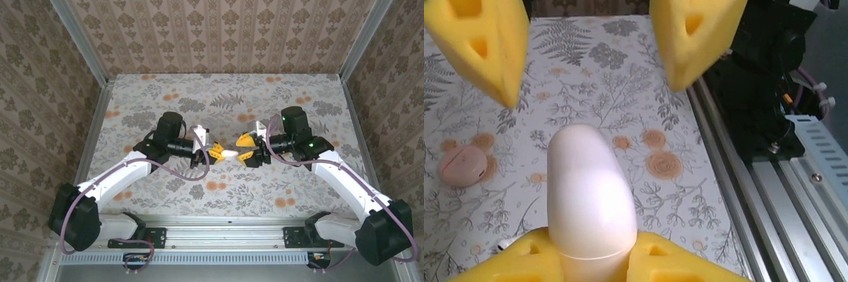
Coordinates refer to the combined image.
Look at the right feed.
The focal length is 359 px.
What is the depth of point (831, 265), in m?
0.310
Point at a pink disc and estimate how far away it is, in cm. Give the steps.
Position in the image: (465, 166)
Edge pixels: (452, 187), (474, 144)
Span in pixels = √((474 - 452)² + (187 - 144)²) = 48 px
Actual span ≈ 5.0 cm
Distance = focal length × actual span / span in pixels = 359 × 5.0 / 48 = 37.4 cm
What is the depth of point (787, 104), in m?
0.466
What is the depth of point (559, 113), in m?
0.457
